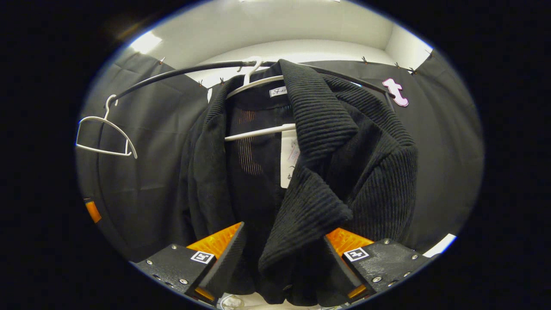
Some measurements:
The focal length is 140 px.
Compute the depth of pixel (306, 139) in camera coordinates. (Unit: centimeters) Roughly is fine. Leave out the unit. 10
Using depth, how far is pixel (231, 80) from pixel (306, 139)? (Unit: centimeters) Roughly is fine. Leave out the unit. 20
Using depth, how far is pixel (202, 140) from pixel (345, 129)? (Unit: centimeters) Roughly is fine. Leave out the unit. 18
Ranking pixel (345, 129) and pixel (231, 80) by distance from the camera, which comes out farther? pixel (231, 80)
